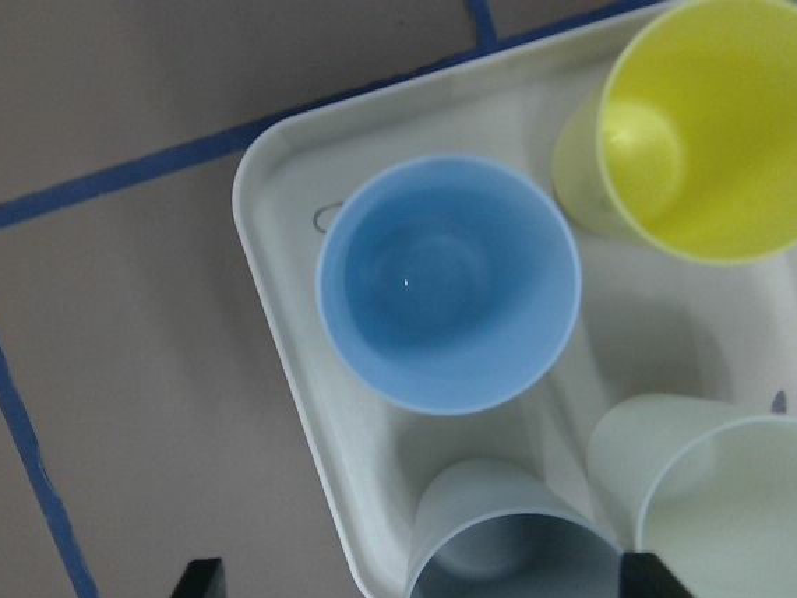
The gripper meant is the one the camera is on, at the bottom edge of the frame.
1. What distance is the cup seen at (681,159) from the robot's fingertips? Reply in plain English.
The distance separating the cup seen at (681,159) from the fingertips is 18.6cm.
